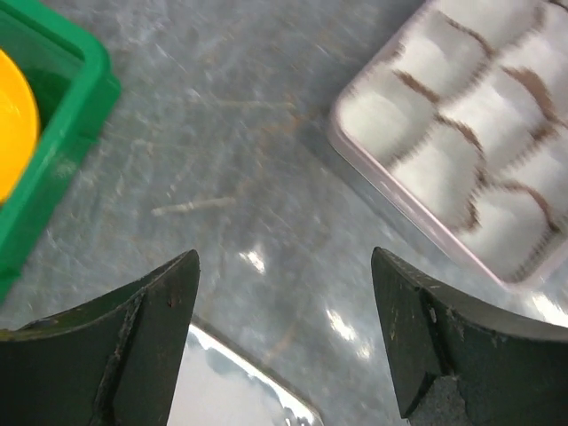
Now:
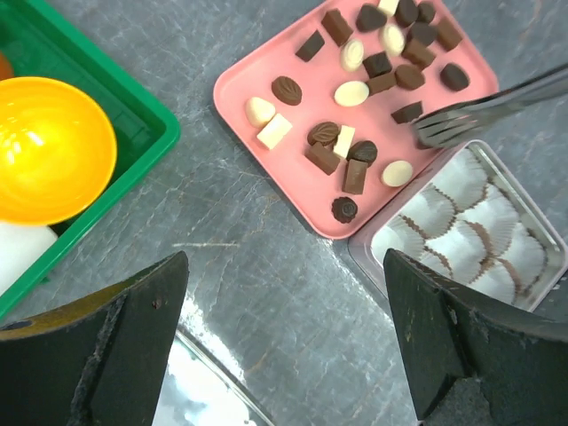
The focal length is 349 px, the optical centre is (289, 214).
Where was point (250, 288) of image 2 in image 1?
[258, 252]
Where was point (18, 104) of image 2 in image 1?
out of view
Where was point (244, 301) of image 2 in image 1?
[253, 268]
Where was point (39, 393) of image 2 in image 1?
on the gripper
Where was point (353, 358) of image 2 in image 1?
hidden
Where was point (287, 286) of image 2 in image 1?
[305, 242]
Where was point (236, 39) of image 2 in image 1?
out of view
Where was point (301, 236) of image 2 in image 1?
[315, 174]
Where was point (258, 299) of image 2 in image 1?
[271, 264]
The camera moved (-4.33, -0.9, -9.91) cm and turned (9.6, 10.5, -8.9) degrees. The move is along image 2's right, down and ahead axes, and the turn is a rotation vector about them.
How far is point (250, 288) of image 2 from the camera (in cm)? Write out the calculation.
Match in image 1: (258, 252)
Lens distortion: small
Without the rotation = (258, 252) rotated by (-9.6, -10.5, 8.9) degrees = (179, 304)
Parallax in x = 179 - 250 = -71 px
Pixels from centre = 179 - 289 = -110 px
Depth = (focal length * move right - pixels from centre * move ahead) / parallax = (349 * (-4.33) - (-110) * (-9.91)) / (-71) = (-1511.17 - 1090.1) / (-71) = -2601.27 / (-71) = 36.6 cm
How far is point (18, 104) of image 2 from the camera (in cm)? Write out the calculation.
Match in image 1: out of view, so can't triangulate
Estimated depth: about 29.3 cm
